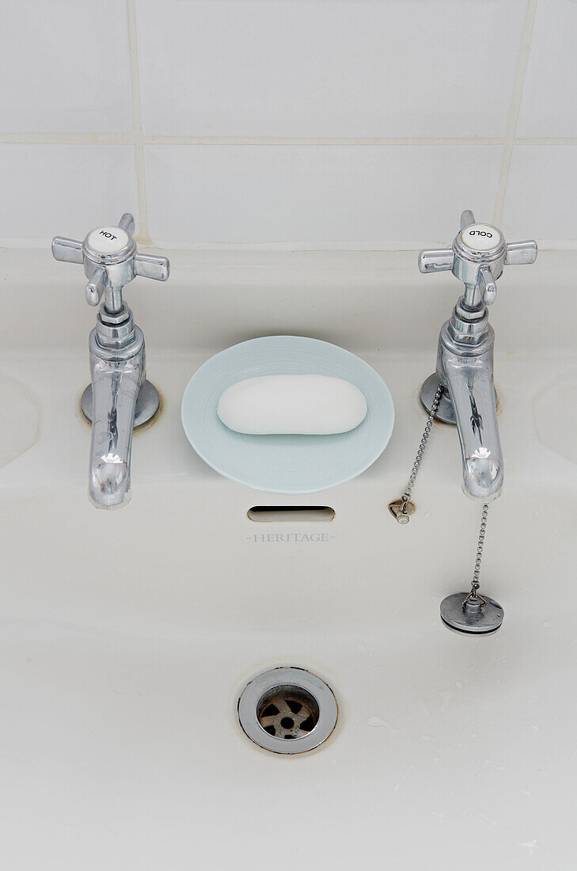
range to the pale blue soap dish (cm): 81
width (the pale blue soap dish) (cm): 12
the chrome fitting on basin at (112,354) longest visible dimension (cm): 16
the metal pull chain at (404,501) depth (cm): 81
